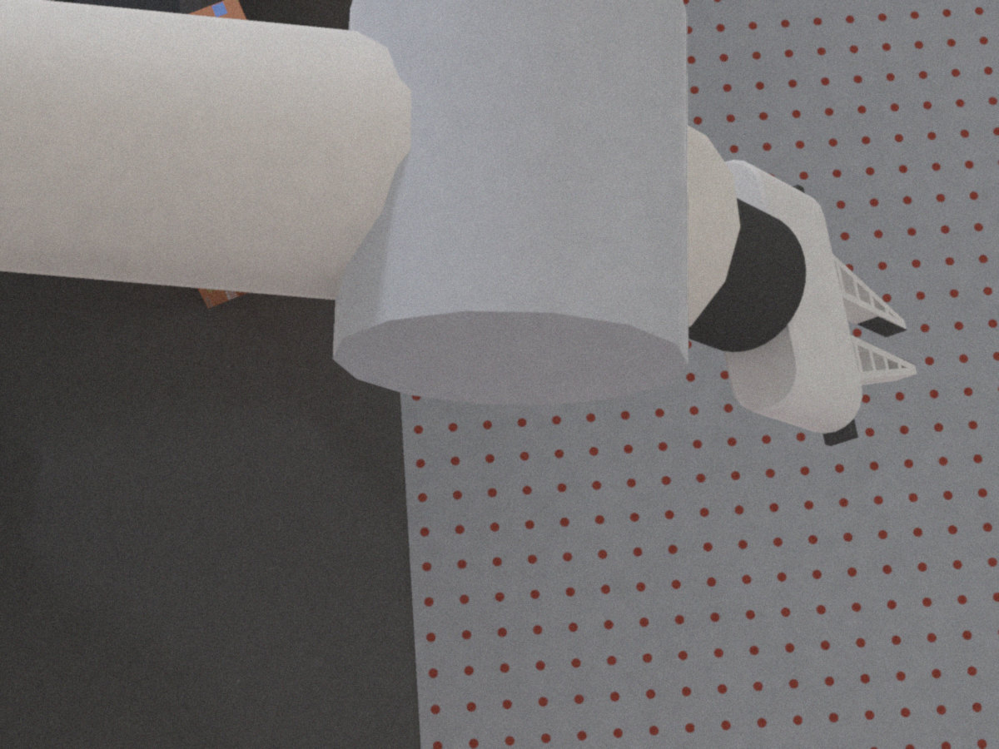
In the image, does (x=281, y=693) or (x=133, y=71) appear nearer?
(x=133, y=71)

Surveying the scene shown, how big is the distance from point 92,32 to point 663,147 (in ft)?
0.568

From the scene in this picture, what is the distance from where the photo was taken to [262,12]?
1.025 metres

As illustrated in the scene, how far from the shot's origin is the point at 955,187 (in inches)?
76.51

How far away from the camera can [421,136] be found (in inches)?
20.69

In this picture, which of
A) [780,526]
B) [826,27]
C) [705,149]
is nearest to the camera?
[705,149]

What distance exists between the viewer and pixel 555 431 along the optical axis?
1.874 m

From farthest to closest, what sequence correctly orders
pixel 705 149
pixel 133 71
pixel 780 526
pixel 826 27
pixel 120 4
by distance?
pixel 826 27 → pixel 780 526 → pixel 120 4 → pixel 705 149 → pixel 133 71

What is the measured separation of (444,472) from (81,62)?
53.38 inches

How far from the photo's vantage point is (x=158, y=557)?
94.5cm

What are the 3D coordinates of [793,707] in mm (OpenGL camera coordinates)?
(295, -334, -1800)

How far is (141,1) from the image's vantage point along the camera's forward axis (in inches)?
40.32

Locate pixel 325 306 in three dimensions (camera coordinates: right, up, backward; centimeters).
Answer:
(-9.5, 3.7, -98.0)

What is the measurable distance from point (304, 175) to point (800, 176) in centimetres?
148.1

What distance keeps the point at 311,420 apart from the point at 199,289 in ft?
0.301

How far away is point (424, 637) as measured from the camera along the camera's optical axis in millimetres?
1819

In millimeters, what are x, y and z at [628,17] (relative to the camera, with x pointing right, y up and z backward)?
(38, 107, -538)

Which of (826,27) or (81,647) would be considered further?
(826,27)

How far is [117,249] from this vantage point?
53.7 cm

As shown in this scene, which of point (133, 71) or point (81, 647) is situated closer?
point (133, 71)

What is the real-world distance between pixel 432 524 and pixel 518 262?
1.357 meters

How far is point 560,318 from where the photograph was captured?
50.9 cm

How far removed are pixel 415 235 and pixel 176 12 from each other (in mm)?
554
